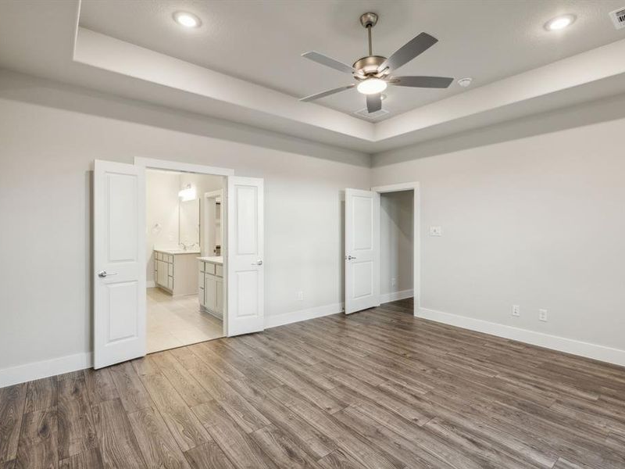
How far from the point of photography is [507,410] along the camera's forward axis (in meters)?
2.49

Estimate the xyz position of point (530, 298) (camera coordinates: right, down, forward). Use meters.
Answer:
(2.73, 0.81, 3.99)

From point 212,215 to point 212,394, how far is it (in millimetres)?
4987

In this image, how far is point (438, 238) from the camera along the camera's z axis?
504cm

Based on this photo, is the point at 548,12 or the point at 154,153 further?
the point at 154,153

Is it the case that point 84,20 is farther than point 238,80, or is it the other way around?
point 238,80

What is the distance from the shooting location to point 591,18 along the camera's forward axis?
2.62m

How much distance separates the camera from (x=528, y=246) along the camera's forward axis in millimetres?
4018

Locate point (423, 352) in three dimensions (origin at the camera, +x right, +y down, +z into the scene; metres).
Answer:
(1.28, 1.36, 3.74)

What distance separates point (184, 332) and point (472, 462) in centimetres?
377

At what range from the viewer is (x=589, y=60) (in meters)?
3.08

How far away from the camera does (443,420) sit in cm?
238

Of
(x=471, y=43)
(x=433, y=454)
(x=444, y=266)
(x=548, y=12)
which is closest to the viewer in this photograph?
(x=433, y=454)

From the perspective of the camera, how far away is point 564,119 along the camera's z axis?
3.72m

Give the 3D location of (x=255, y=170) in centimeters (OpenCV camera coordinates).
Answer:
(-80, -91, 469)

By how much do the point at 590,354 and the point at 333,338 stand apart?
2.89 metres

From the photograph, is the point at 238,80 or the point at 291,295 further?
the point at 291,295

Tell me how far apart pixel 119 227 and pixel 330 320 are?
3.12 metres

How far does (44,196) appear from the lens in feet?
10.8

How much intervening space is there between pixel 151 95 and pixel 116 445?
325cm

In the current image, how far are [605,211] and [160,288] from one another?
819cm

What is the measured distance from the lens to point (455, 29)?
2.85 m

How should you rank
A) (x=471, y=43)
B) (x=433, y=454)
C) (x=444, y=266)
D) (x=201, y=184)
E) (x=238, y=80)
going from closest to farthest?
(x=433, y=454) → (x=471, y=43) → (x=238, y=80) → (x=444, y=266) → (x=201, y=184)
